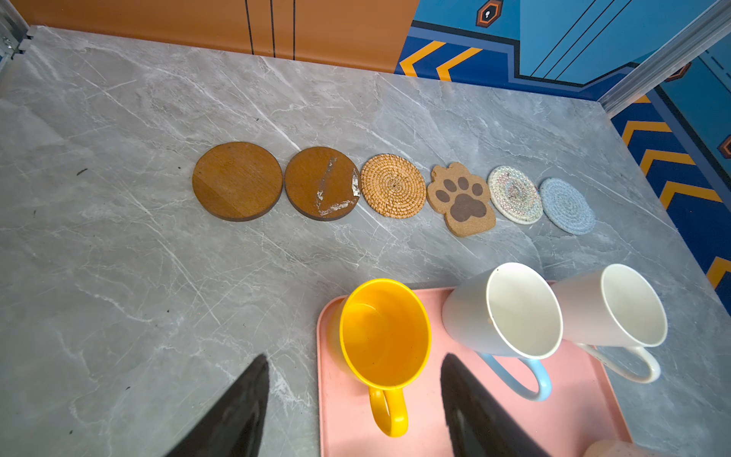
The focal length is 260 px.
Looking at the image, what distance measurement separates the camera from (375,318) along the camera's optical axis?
0.996 ft

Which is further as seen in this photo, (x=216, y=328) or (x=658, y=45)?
(x=658, y=45)

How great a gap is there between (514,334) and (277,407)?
262mm

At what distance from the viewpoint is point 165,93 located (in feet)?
1.225

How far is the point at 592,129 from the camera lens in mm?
585

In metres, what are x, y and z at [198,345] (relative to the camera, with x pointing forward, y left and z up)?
(0.267, 0.164, -0.119)

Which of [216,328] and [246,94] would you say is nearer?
[216,328]

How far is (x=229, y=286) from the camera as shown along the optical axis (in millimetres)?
294

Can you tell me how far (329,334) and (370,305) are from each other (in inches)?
2.34

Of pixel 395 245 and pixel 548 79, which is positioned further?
pixel 548 79

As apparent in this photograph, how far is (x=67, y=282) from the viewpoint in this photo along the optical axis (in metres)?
0.263

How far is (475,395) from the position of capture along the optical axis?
0.072 m

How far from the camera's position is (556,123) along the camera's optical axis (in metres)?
0.562

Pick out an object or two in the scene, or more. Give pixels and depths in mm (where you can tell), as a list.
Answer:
- yellow cup (383, 336): 297 mm
- white cup (616, 308)
- table (118, 277): 275 mm
- blue-handled cup (502, 312): 305 mm
- end brown disc (237, 179): 335 mm

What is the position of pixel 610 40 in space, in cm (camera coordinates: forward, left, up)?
(53.4, -53.0, 35.6)

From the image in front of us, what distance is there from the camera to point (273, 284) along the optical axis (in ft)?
1.004

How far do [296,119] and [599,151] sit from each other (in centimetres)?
64.3

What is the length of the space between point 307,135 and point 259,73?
138mm
